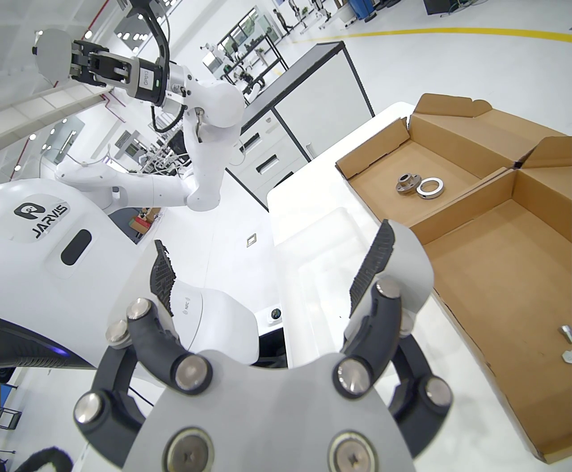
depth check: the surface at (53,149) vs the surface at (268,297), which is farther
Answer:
The surface at (53,149).
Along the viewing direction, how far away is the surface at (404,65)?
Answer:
2.29 m.
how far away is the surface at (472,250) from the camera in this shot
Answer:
0.34 m.
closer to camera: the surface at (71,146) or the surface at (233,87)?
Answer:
The surface at (233,87).
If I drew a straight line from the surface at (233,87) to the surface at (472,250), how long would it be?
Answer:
0.49 m.
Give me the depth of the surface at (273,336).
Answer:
0.85 m.
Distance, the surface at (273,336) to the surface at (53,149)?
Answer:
7.08 m.
